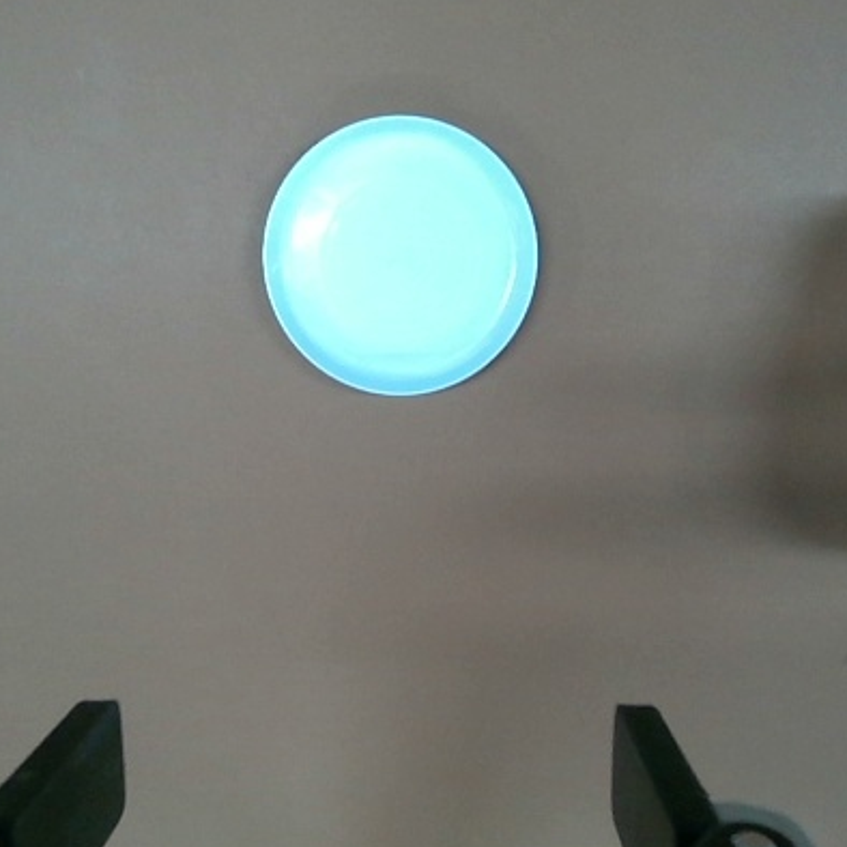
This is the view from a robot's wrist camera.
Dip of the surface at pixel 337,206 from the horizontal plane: 4°
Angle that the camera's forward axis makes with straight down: 10°
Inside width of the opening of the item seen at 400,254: 172 millimetres
